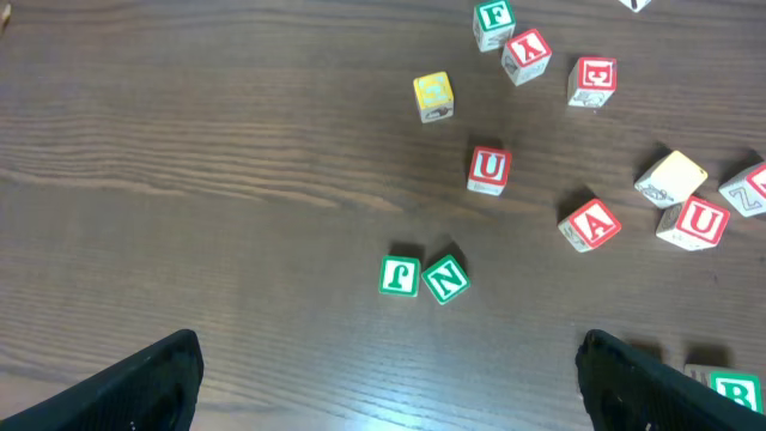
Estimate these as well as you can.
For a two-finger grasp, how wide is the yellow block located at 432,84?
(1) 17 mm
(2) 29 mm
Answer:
2
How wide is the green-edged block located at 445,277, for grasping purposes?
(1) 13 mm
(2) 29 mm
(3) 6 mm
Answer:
2
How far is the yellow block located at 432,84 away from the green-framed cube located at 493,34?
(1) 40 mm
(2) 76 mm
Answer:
2
